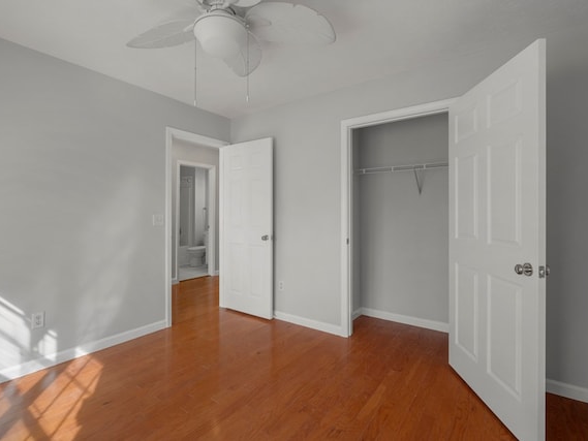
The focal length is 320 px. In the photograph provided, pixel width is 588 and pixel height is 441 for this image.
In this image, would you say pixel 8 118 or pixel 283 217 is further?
pixel 283 217

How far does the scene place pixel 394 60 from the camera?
2.67 meters

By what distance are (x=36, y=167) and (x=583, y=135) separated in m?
3.93

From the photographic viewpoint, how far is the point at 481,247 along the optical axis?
6.91 ft

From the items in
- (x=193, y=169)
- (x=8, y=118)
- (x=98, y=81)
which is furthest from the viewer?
(x=193, y=169)

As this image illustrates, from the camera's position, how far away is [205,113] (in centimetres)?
381

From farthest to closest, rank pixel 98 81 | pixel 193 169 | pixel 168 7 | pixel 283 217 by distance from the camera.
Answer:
1. pixel 193 169
2. pixel 283 217
3. pixel 98 81
4. pixel 168 7

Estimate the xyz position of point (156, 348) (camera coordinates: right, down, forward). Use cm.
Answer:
(-126, 117, 288)

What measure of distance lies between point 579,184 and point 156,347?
11.6 feet

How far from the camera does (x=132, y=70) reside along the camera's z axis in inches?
110

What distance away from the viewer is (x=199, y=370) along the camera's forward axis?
8.14 ft

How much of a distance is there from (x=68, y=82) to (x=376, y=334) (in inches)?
144

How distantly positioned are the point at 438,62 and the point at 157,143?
9.04 feet

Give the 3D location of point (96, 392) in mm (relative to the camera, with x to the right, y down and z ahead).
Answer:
(-1359, 1187, 2150)

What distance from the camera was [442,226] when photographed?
3.38 m

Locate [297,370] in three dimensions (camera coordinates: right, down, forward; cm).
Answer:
(2, 118, 250)

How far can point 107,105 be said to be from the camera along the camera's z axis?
2898 mm

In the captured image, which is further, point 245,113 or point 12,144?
point 245,113

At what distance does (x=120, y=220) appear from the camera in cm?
300

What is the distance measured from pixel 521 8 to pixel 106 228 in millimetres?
3557

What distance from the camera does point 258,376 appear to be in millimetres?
2396

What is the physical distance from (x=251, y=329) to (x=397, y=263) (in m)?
1.78

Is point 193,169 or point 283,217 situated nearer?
point 283,217
